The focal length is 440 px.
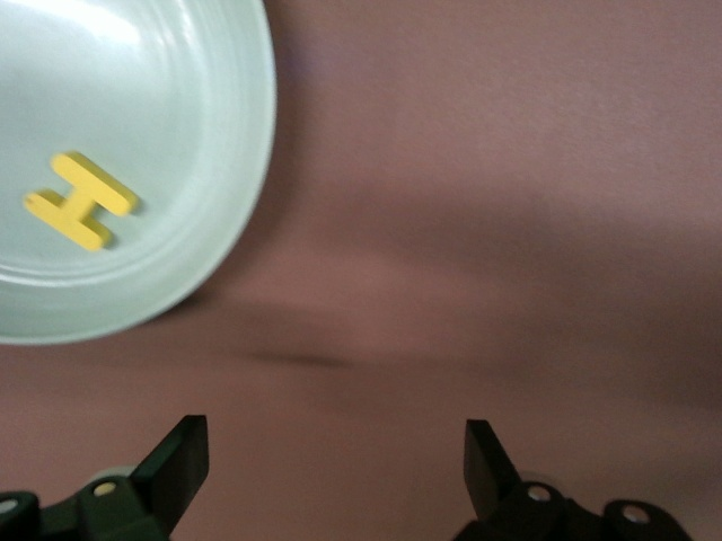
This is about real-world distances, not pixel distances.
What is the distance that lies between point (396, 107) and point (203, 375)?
0.515ft

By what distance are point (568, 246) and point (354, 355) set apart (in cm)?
11.8

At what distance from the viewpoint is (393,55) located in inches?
6.95

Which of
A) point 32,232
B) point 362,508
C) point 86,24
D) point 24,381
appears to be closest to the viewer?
point 86,24

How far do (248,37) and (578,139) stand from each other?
0.476 feet

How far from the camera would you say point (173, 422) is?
0.741 feet

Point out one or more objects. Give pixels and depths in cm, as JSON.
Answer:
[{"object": "pale mint plate", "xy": [243, 169], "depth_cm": 16.6}]

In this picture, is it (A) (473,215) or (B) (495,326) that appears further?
(B) (495,326)

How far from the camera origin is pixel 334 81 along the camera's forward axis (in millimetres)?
178

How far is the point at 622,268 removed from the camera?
220mm

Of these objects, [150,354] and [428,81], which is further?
[150,354]

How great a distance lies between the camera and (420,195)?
7.76 inches

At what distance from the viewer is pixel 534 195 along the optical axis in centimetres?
20.2

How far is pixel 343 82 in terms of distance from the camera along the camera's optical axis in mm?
178

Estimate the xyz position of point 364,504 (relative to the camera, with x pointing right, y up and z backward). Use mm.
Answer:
(0, -136, -258)

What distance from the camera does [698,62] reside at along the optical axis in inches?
7.45

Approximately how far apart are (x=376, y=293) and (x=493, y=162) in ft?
0.26

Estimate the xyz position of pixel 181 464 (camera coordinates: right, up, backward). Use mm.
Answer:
(-55, -57, -129)
